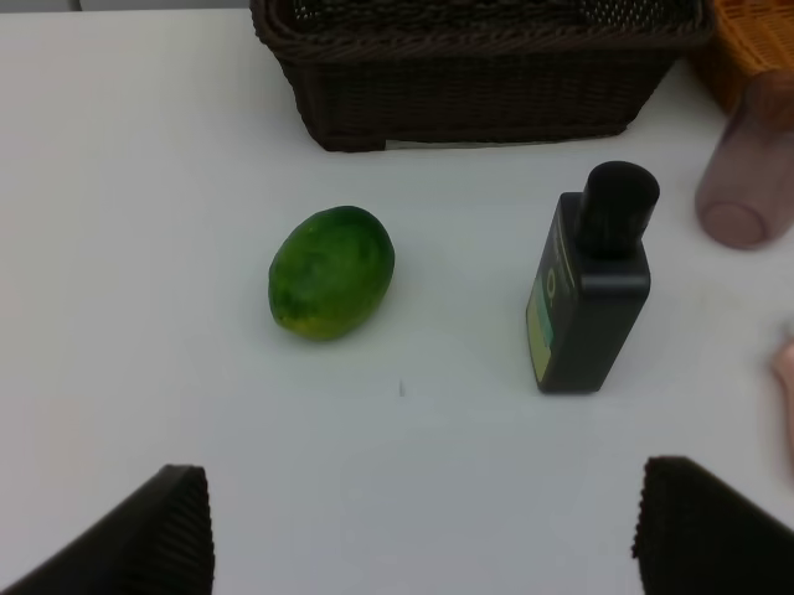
Which way the cup moves to reach the green fruit at (330,272), left or right in the image: left.
The way the green fruit at (330,272) must go, vertically in the frame, to land at the cup is up.
